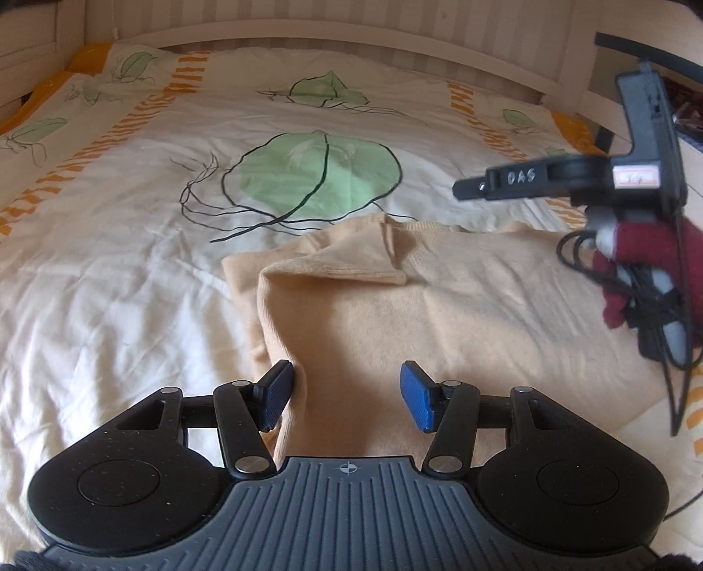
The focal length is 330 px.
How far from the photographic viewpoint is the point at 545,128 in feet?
2.809

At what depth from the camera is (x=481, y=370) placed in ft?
0.573

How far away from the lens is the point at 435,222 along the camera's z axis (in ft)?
1.001

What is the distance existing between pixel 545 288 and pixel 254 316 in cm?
23.5

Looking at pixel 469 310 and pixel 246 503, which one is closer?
pixel 246 503

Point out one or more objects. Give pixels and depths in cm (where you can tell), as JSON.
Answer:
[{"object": "white bed rail", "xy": [351, 34], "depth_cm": 81.1}, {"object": "dark red glove", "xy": [644, 240]}, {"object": "white quilt", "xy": [110, 286], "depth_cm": 21.4}, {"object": "peach knit garment", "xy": [439, 307], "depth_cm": 21.0}]

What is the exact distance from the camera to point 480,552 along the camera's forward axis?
0.037 m

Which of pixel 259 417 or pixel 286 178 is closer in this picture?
pixel 259 417

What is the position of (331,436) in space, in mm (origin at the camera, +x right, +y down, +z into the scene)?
(-8, 66, 141)

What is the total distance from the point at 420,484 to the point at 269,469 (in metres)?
0.031

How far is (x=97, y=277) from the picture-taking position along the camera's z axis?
0.718 feet

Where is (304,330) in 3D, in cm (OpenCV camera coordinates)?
(-2.4, 2.0, 17.7)

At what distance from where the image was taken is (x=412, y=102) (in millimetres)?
793

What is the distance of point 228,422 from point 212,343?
5.19 inches

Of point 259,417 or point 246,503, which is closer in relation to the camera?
point 246,503

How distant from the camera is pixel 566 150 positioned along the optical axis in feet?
2.449

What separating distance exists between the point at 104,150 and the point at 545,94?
142.9cm

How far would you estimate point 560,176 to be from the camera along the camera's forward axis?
0.479ft
